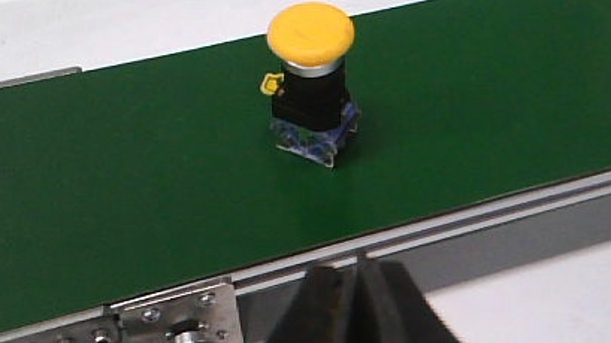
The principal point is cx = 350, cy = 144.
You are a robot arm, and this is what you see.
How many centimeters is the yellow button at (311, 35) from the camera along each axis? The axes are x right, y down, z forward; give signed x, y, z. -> (-1.7, -4.6, 31.0)
